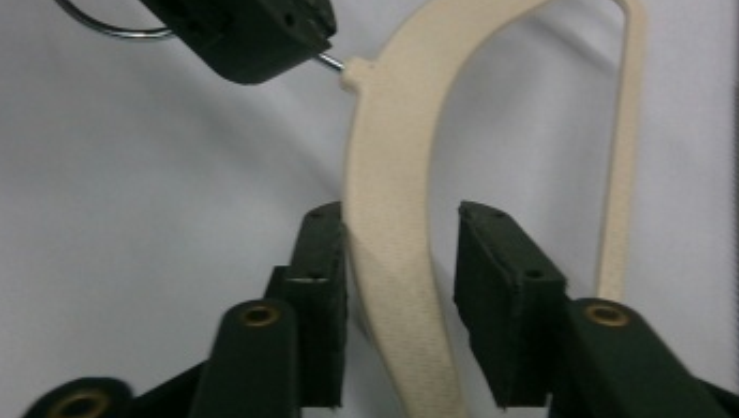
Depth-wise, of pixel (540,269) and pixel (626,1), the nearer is pixel (540,269).
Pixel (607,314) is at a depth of 2.7 inches.
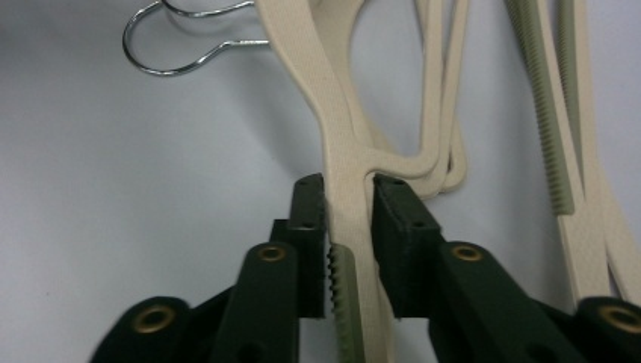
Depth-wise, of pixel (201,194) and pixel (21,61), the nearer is pixel (201,194).
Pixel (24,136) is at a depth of 5.5 inches.
